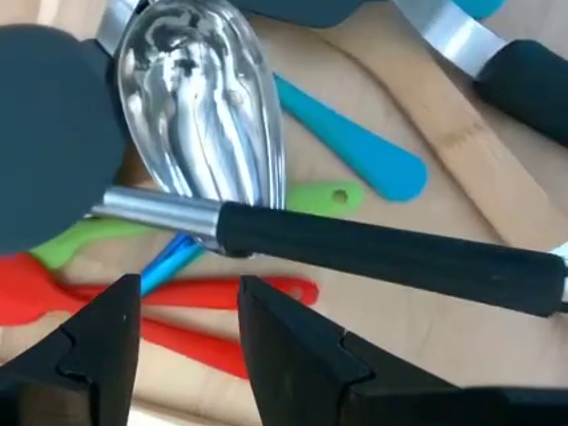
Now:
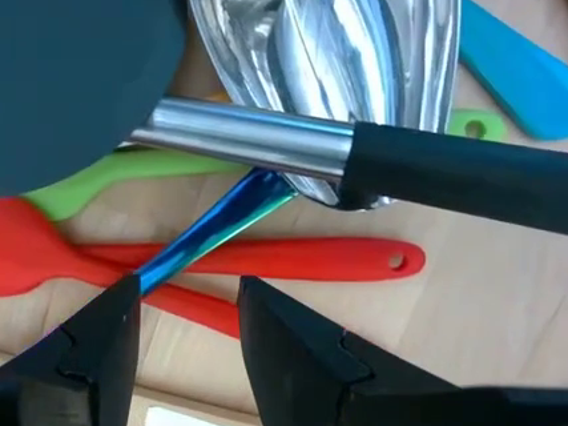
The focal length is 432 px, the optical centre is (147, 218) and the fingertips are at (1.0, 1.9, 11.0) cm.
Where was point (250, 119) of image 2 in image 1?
[164, 199]
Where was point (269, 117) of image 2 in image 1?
[175, 198]
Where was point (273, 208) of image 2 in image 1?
[199, 258]
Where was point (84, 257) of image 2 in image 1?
[72, 296]
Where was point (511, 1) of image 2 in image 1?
[358, 104]
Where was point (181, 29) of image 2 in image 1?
[122, 139]
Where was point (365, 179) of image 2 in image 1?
[232, 238]
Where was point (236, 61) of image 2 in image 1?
[157, 160]
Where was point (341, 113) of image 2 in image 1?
[226, 194]
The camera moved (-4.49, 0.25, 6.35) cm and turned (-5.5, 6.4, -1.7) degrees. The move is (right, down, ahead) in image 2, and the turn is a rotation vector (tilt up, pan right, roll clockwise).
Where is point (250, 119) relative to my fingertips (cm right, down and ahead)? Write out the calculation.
Same point in image 1: (164, 199)
Lens distortion: small
With the camera's turn undone = (164, 199) rotated by (5.5, -6.4, 1.7) degrees = (117, 157)
Disparity in x = 117 - 250 = -133 px
Pixels from centre = 117 - 147 = -30 px
Depth = (focal length * move right - pixels from centre * move ahead) / disparity = (432 * (-4.49) - (-30) * 6.35) / (-133) = (-1939.68 - (-190.5)) / (-133) = -1749.18 / (-133) = 13.2 cm
Right of the camera = (x - centre x) * depth / focal length = (250 - 147) * 13.2 / 432 = 3.1 cm
Down from the camera = (y - centre y) * depth / focal length = (119 - 218) * 13.2 / 432 = -3.0 cm
Offset = (right, down, depth) - fingertips = (3.1, -3.0, 13.2) - (1.0, 1.9, 11.0) = (2.1, -4.9, 2.2) cm
Would closing now pinch that exact spot? no
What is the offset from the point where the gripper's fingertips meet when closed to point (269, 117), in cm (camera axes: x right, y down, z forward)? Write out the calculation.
Same point in image 1: (175, 198)
Lens distortion: small
With the camera's turn undone = (175, 198) rotated by (5.5, -6.4, 1.7) degrees = (128, 156)
Disparity in x = 128 - 269 = -141 px
Pixels from centre = 128 - 147 = -19 px
Depth = (focal length * move right - pixels from centre * move ahead) / disparity = (432 * (-4.49) - (-19) * 6.35) / (-141) = (-1939.68 - (-120.65)) / (-141) = -1819.03 / (-141) = 12.9 cm
Right of the camera = (x - centre x) * depth / focal length = (269 - 147) * 12.9 / 432 = 3.6 cm
Down from the camera = (y - centre y) * depth / focal length = (117 - 218) * 12.9 / 432 = -3.0 cm
Offset = (right, down, depth) - fingertips = (3.6, -3.0, 12.9) - (1.0, 1.9, 11.0) = (2.6, -4.9, 1.9) cm
Would closing now pinch that exact spot? no
